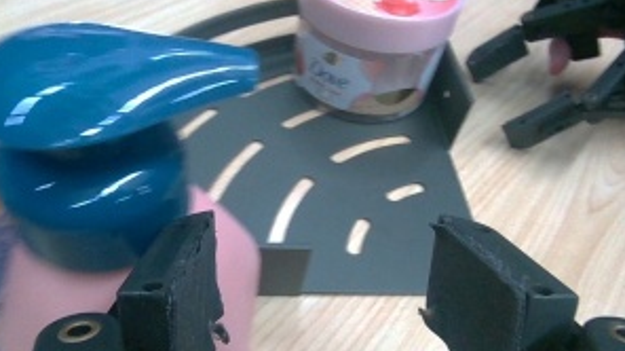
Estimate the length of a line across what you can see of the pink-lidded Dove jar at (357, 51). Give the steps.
Actual size ≈ 8.7 cm
Edges: (296, 51), (442, 51)
Size in pixels = 442 − 296 = 146 px
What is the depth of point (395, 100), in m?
0.28
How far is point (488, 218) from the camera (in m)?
0.26
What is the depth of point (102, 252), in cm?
8.3
